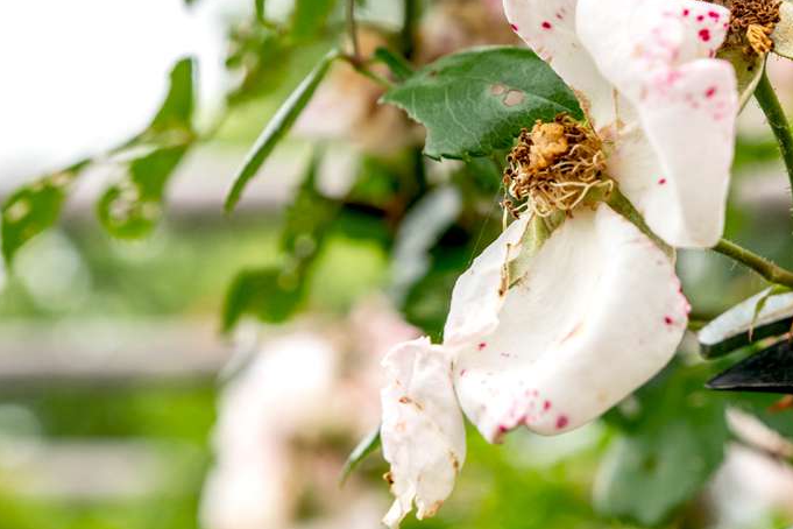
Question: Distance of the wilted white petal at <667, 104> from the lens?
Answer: 24.5 cm

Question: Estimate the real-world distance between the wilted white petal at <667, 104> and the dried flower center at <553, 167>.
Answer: 3.0 cm

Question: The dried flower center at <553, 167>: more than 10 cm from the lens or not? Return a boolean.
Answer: true

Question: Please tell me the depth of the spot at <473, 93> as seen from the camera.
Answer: 29.1 cm

